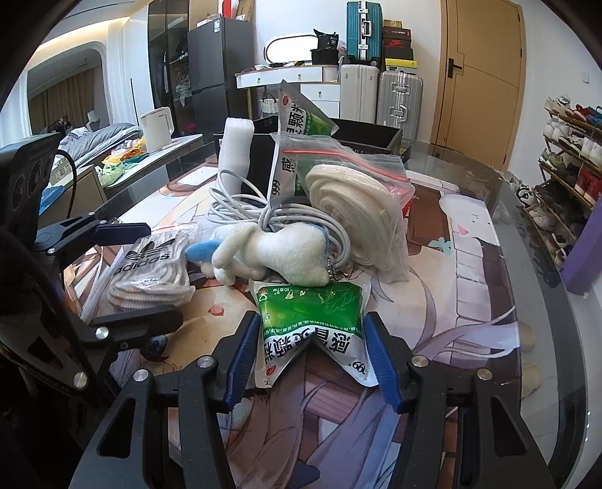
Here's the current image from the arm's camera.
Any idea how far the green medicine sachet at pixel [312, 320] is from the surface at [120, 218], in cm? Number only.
29.5
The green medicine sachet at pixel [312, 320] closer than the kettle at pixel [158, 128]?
Yes.
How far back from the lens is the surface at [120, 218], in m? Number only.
0.228
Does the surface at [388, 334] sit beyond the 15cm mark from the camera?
No.
